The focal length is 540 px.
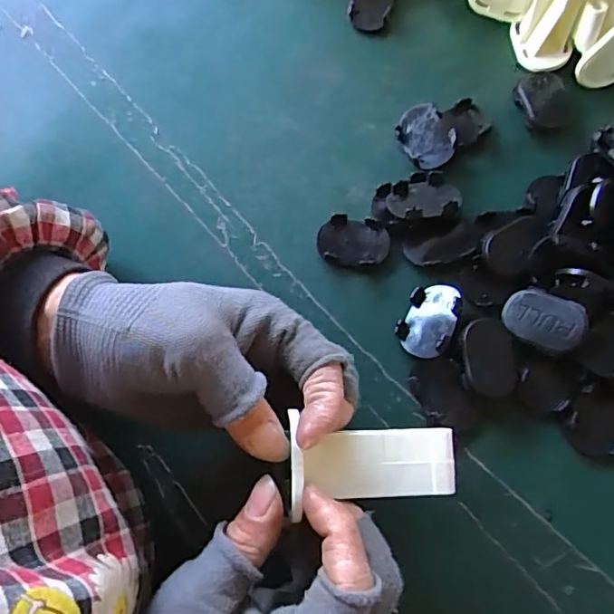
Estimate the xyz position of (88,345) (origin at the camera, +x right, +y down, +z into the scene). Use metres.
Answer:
(-0.091, 0.016, 0.224)

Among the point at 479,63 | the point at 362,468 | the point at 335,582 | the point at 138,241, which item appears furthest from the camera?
the point at 479,63

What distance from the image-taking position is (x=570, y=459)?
0.289 metres

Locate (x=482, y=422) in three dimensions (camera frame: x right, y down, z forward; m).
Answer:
(0.095, 0.063, 0.292)

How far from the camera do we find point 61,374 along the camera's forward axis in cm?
24.0

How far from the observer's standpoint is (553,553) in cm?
27.6

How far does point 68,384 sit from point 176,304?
6.5 centimetres

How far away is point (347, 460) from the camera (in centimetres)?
23.8

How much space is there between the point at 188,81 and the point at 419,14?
16.7 centimetres

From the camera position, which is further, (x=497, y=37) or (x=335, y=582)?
(x=497, y=37)

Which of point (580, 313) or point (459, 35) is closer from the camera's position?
point (580, 313)

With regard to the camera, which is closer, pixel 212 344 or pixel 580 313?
pixel 212 344

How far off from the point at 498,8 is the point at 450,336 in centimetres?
23.1

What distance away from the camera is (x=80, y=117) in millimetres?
355

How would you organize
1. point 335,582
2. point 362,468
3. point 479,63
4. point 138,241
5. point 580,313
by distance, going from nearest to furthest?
point 335,582 < point 362,468 < point 580,313 < point 138,241 < point 479,63

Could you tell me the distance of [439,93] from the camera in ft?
1.174

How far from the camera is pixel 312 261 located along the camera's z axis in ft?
1.067

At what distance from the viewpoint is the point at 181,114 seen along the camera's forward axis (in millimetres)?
359

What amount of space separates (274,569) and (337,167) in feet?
0.769

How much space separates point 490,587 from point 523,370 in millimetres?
112

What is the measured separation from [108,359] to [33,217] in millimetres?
87

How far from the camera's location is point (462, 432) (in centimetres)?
29.1

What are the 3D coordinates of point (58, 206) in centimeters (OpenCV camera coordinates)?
(-12.2, -4.9, 26.5)
